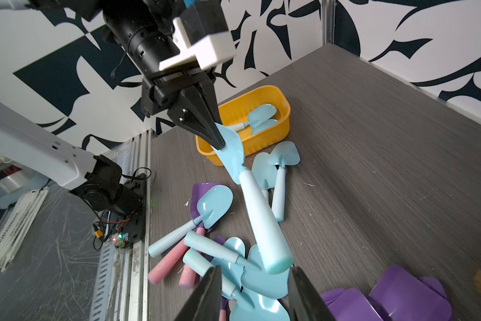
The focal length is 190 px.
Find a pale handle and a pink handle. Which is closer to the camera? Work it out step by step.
Pale handle: pixel (276, 253), depth ≈ 13.2 cm
Pink handle: pixel (188, 278), depth ≈ 32.7 cm
Depths: 13.2 < 32.7
Closer: pale handle
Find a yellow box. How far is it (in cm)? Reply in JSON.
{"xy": [235, 110], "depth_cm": 53.8}
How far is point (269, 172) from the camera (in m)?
0.42
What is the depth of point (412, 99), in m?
0.43
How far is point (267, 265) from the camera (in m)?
0.13
